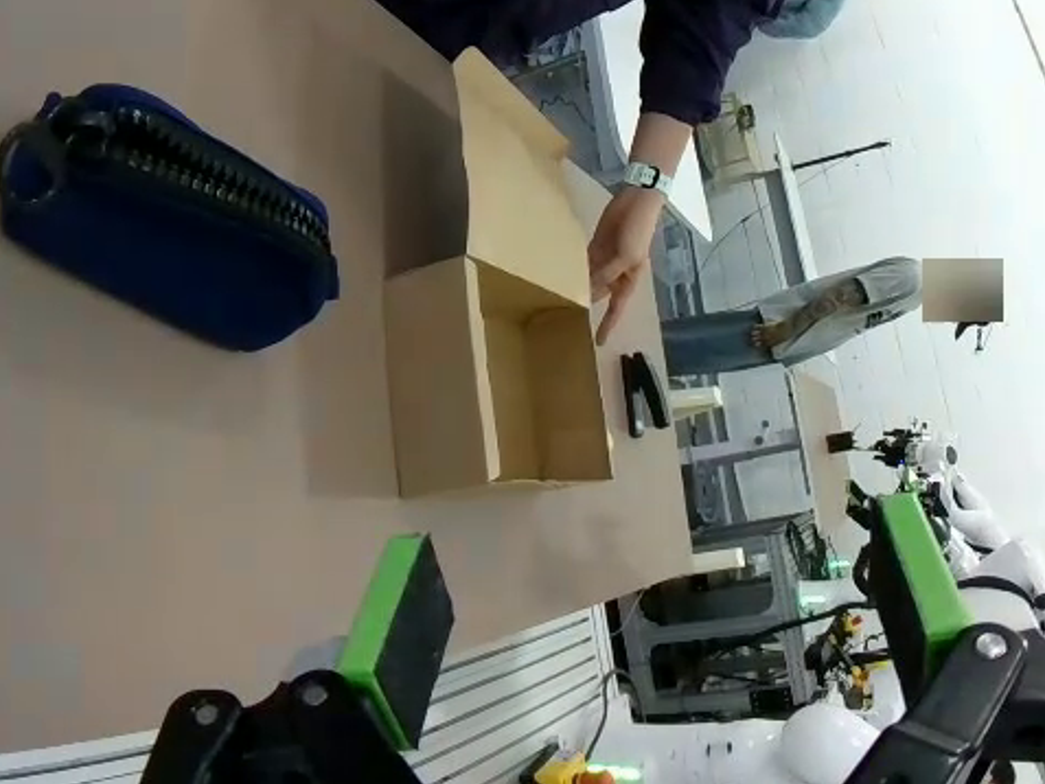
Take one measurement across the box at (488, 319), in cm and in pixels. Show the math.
Real size ≈ 40.4 cm
Opposite edges: (463, 58), (505, 485)
Apparent size = √((505 − 463)² + (485 − 58)²) = 429 px
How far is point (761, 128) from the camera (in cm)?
449.5
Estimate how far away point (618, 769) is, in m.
0.937
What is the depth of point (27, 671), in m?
0.268
